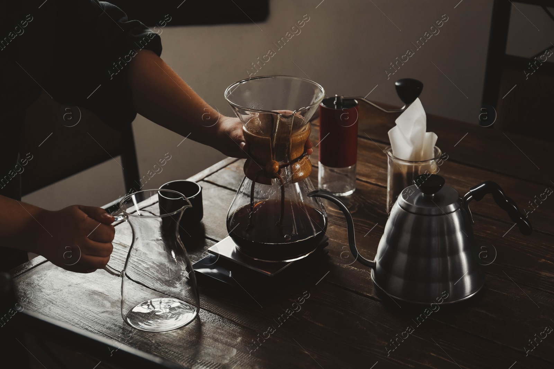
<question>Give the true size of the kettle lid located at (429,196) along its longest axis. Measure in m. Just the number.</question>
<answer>0.08</answer>
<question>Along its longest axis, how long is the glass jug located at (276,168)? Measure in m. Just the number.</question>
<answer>0.26</answer>
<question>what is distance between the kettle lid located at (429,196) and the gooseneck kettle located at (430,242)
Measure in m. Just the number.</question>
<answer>0.06</answer>
